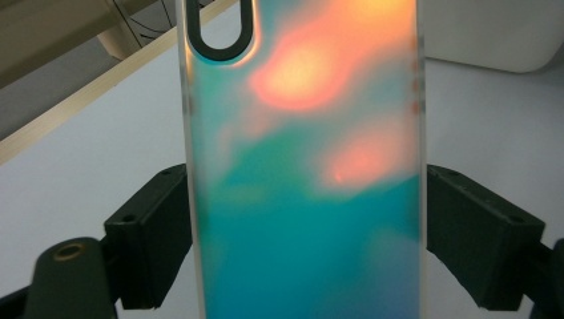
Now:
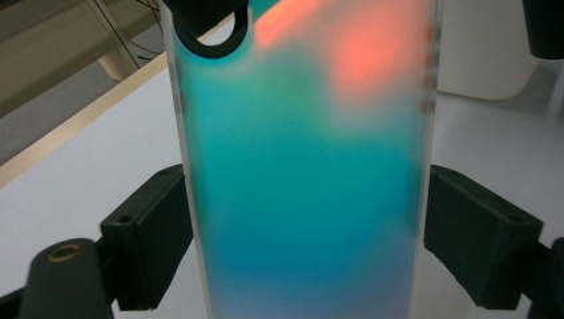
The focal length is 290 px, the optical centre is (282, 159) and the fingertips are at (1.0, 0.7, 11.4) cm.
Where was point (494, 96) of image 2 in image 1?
[517, 68]
